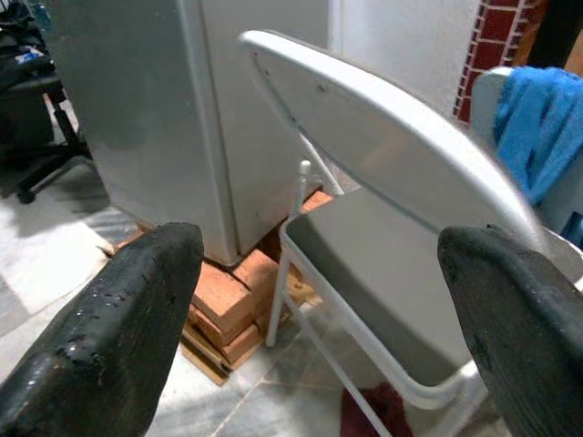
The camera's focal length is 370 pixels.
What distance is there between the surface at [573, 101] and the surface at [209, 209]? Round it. 60 cm.
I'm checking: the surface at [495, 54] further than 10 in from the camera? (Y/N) Y.
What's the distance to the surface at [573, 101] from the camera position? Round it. 48 cm.
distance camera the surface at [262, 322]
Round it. 89 cm.
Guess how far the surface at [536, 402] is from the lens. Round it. 6 cm.
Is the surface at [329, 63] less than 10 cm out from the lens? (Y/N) N.
